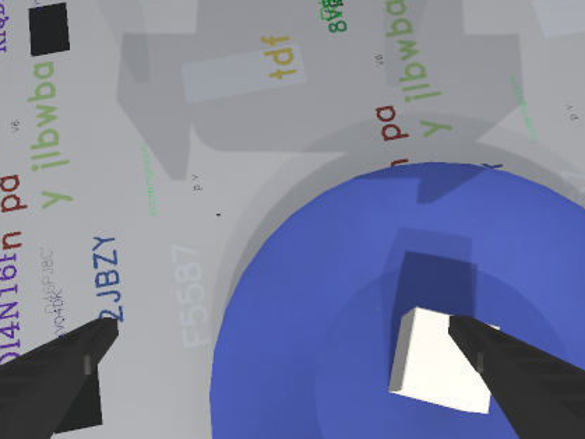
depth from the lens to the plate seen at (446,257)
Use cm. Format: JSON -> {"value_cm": 23.0}
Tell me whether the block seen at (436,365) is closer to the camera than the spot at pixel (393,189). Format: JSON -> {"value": true}
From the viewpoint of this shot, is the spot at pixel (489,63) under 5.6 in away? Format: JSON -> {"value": false}
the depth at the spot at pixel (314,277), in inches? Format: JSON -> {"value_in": 8.8}
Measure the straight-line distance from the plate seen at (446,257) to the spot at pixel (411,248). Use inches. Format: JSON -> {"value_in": 0.6}
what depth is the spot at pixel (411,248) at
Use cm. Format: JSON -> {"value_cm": 23.0}
